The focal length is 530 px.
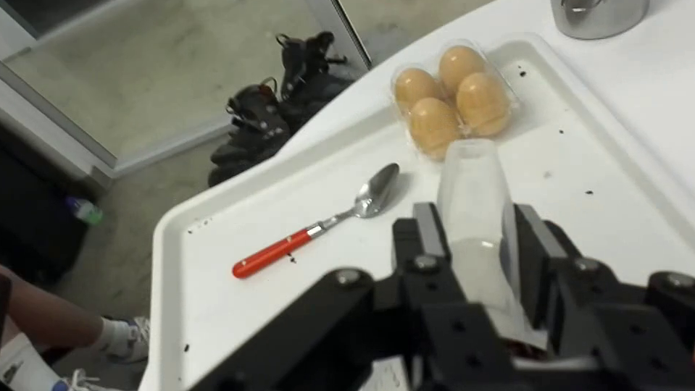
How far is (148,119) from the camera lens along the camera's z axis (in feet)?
8.336

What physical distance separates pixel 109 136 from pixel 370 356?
2.765m

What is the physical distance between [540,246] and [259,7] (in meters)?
2.670

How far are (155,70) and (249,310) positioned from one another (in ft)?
8.321

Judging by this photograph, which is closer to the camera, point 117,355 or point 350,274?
point 350,274

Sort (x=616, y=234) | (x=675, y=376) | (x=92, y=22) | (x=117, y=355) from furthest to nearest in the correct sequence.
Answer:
(x=92, y=22)
(x=117, y=355)
(x=616, y=234)
(x=675, y=376)

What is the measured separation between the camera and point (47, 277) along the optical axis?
2.209 metres

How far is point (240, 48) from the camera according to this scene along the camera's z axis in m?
2.515

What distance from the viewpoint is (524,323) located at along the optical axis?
0.140m

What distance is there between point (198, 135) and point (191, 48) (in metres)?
0.663

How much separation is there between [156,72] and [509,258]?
2871 mm

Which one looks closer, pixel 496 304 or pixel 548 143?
pixel 496 304

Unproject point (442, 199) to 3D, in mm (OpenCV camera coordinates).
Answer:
(31, 1, 169)

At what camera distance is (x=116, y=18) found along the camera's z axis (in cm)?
318.8

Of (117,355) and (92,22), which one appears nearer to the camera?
(117,355)

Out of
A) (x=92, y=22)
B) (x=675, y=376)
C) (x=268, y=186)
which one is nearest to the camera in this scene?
(x=675, y=376)

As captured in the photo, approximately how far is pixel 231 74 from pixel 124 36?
1094 mm

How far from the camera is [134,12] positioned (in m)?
3.139

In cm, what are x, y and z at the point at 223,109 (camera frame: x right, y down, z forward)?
(-53.3, -37.2, 231.7)

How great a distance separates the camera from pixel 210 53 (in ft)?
8.597

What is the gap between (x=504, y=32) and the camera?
0.572 meters

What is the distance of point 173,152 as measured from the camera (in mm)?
2418

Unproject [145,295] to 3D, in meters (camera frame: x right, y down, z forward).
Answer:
(-0.714, 0.352, 1.929)
